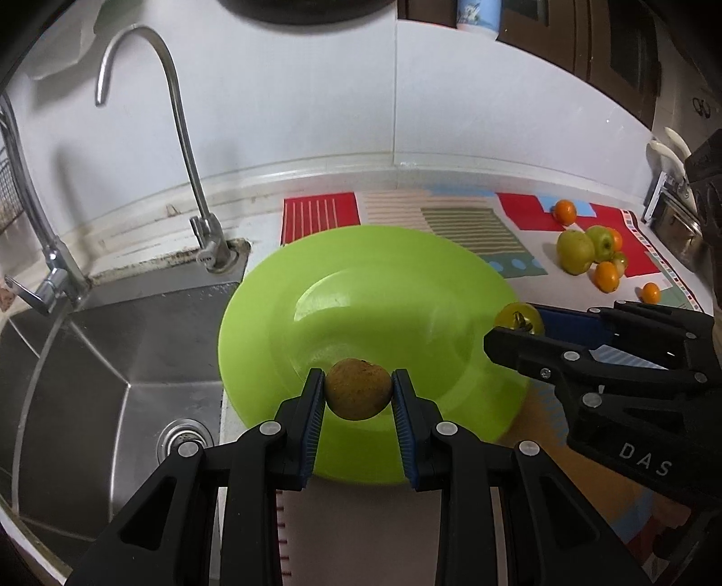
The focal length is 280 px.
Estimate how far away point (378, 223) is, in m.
0.30
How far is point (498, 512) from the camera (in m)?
0.10
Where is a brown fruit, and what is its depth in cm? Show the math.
Location: (358, 389)
Edge pixels: (358, 359), (358, 421)
Apparent size = 421 − 359 = 62 px
Actual size ≈ 2.5 cm
Distance = focal length × actual size ÷ apparent size = 280 × 2.5 ÷ 62 = 11.3 cm
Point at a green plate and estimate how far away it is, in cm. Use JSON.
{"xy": [361, 279], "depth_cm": 22.9}
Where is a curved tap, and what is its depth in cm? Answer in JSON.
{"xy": [180, 135], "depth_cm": 17.4}
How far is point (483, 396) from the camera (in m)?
0.15
